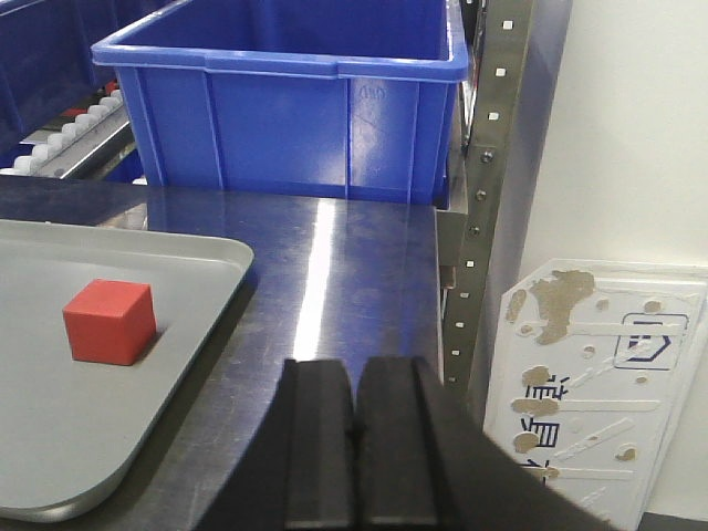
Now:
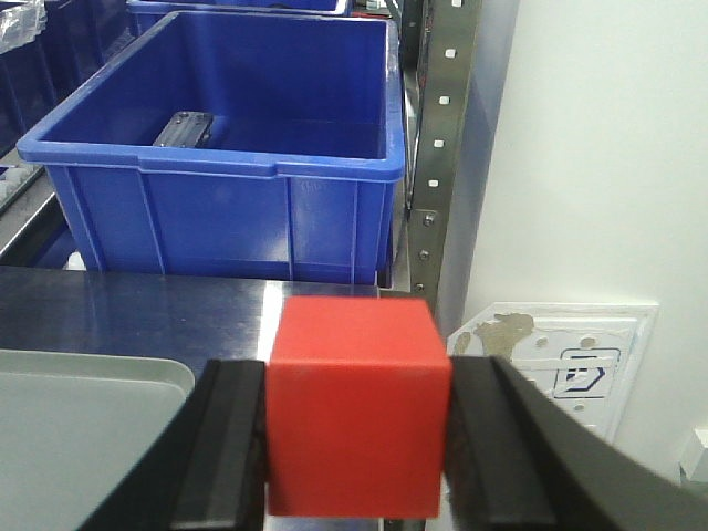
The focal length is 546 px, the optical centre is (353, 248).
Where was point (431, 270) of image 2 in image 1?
[488, 212]
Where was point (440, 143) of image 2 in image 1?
[502, 71]
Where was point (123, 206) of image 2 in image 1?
[187, 114]
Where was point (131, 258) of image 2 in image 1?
[192, 172]
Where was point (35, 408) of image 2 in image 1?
[100, 277]
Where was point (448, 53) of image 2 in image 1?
out of view
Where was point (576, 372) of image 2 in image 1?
[639, 339]
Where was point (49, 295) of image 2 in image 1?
[114, 200]
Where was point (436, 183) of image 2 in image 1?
[496, 115]
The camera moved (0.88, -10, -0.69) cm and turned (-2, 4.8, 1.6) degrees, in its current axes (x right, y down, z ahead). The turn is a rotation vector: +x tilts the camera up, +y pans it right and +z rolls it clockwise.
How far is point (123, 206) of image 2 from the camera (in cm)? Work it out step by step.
In image 1: (187, 114)
Lens distortion: small
Without the rotation = (187, 114) rotated by (2, -4.8, -1.6) degrees = (130, 95)
Disparity in y = 95 − 206 = -111 px
Pixels from centre = 95 − 248 = -153 px
Depth = (focal length × move down − pixels from centre × move ahead) / disparity = (546 × (-10) − (-153) × (-0.69)) / (-111) = (-5460 − 105.57) / (-111) = -5565.57 / (-111) = 50.1 cm
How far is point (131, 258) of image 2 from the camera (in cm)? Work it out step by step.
In image 1: (192, 172)
Lens distortion: small
Without the rotation = (192, 172) rotated by (2, -4.8, -1.6) degrees = (137, 155)
Disparity in y = 155 − 258 = -103 px
Pixels from centre = 155 − 248 = -93 px
Depth = (focal length × move down − pixels from centre × move ahead) / disparity = (546 × (-10) − (-93) × (-0.69)) / (-103) = (-5460 − 64.17) / (-103) = -5524.17 / (-103) = 53.6 cm
